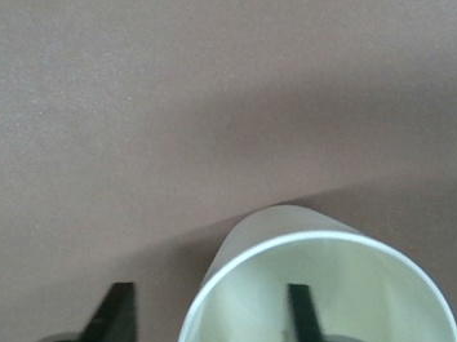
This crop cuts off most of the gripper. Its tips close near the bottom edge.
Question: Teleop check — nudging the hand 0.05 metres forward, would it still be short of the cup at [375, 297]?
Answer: nope

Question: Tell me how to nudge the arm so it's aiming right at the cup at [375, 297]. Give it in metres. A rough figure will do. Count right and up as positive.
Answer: (0.06, 0.00)

